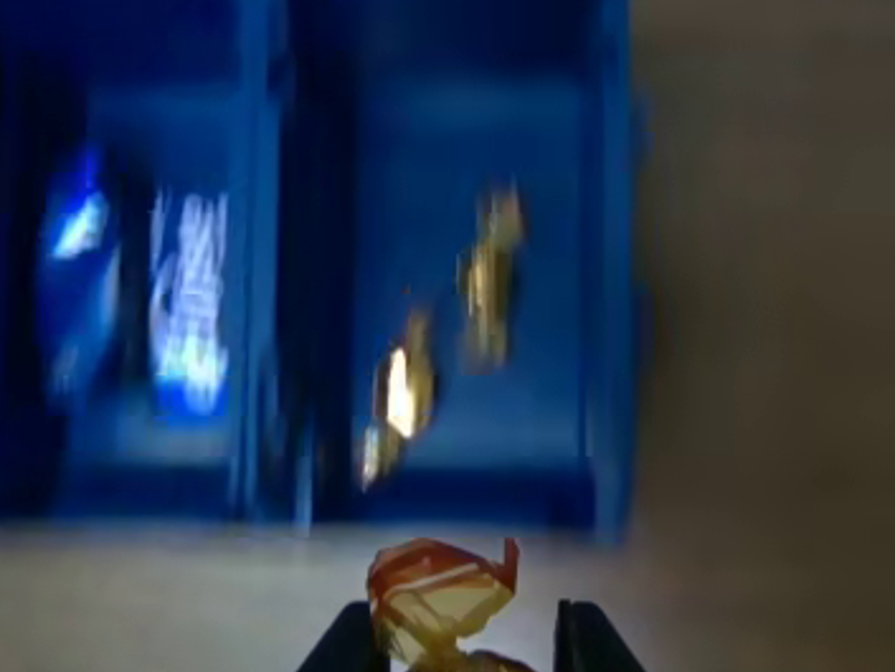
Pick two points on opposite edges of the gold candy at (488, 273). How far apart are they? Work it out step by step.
True span ≈ 6.2 cm
Opposite edges: (476, 364), (499, 191)
Span in the image = √((499 - 476)² + (364 - 191)²) = 175 px
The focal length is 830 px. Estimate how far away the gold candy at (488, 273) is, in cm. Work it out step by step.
Distance = focal length · true span / span in the image = 830 · 6.2 / 175 = 29.4 cm
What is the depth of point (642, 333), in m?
0.292
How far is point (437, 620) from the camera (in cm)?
9.1
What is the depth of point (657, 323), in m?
0.292
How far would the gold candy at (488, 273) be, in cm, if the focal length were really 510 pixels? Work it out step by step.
Distance = focal length · true span / span in the image = 510 · 6.2 / 175 = 18.1 cm
